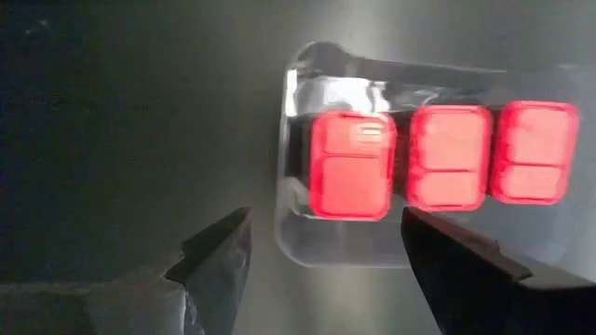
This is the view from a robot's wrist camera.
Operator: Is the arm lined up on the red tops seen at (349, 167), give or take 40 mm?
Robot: Yes
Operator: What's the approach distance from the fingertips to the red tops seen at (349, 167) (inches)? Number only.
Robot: 2.8
